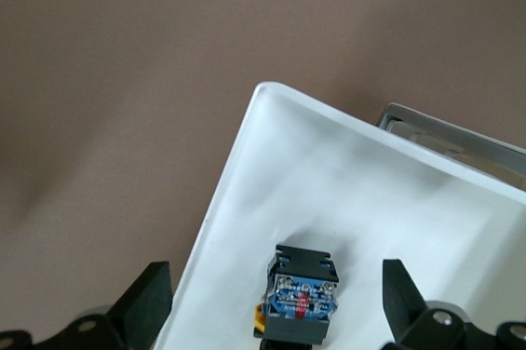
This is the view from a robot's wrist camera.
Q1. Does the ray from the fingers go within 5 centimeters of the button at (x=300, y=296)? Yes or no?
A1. Yes

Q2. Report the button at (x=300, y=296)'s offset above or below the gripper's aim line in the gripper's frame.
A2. 2.7 centimeters down

